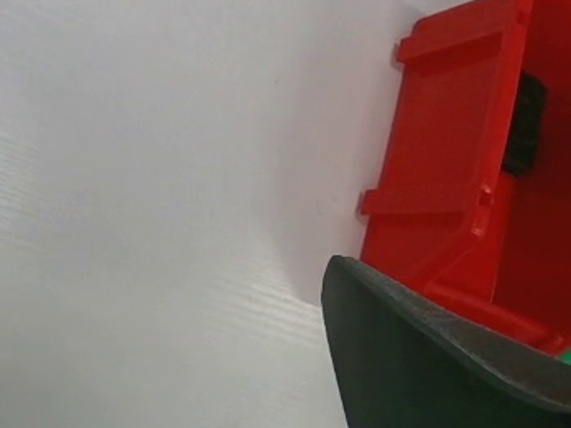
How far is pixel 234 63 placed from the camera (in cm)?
35.5

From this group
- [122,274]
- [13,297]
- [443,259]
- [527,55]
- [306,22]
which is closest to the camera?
[13,297]

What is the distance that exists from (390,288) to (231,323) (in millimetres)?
232

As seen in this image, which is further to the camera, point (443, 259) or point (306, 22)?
point (306, 22)

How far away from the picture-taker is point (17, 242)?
28.8cm

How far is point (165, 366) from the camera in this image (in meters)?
0.33

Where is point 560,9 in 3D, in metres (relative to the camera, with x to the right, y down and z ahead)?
(0.134, -0.103, 0.385)

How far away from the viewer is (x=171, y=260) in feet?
1.08

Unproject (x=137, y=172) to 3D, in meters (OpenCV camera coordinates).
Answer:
(-0.068, -0.019, 0.322)

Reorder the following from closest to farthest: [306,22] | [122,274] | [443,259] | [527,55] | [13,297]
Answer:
[13,297] → [122,274] → [443,259] → [306,22] → [527,55]

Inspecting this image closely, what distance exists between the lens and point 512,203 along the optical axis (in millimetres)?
460

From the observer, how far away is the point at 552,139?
0.46 m

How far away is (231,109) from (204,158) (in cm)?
2.9

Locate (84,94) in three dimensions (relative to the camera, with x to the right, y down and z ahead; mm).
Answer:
(-90, -53, 308)

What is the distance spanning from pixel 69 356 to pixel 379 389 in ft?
0.70

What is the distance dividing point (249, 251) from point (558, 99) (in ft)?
0.73

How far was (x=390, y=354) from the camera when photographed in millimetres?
114

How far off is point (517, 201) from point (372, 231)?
4.50 inches

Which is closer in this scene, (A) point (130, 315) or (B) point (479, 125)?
(A) point (130, 315)

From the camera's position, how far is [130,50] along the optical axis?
0.32m

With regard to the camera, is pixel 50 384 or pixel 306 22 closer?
pixel 50 384

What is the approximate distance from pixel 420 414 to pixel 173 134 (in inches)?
9.84

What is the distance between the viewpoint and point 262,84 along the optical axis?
364 mm
